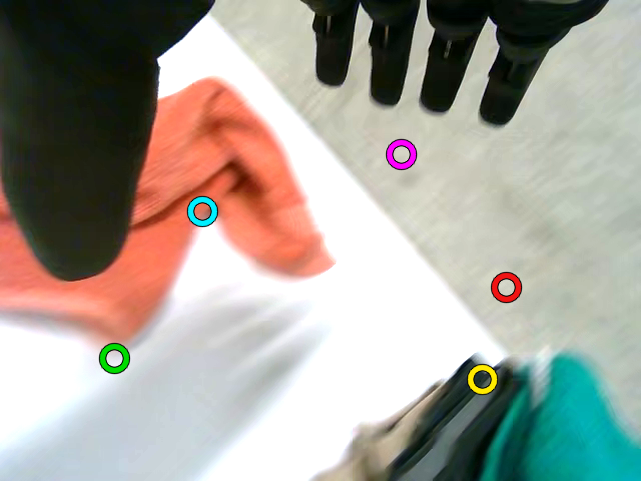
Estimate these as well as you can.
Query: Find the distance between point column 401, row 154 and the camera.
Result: The estimated depth of point column 401, row 154 from the camera is 61.6 centimeters.
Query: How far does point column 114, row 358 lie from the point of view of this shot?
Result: Looking through the camera, point column 114, row 358 is about 21.4 centimeters away.
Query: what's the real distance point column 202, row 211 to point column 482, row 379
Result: The distance separating point column 202, row 211 and point column 482, row 379 is roughly 25.3 centimeters.
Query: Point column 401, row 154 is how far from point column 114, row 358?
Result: The estimated distance from point column 401, row 154 to point column 114, row 358 is 50.8 centimeters.
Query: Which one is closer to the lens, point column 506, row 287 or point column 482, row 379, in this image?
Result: Of point column 506, row 287 and point column 482, row 379, the shallower in depth is point column 482, row 379.
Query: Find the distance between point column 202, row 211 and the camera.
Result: Point column 202, row 211 lies at roughly 32.6 centimeters from the camera.
